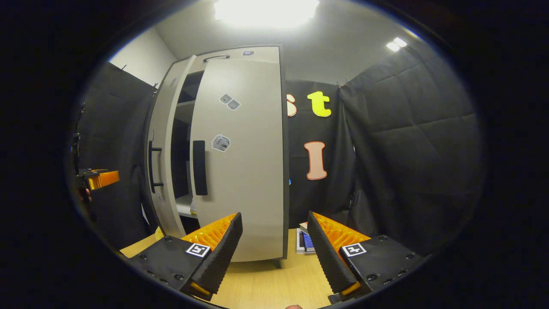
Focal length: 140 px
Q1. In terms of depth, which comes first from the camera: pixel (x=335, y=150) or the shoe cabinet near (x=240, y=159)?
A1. The shoe cabinet near (x=240, y=159).

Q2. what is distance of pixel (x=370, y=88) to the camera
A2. 65.5 cm.

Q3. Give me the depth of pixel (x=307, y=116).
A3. 107.3 cm.

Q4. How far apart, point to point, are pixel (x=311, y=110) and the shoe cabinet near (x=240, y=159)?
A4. 97.6 cm.

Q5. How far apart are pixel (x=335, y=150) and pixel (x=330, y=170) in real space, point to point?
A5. 19.5 cm.

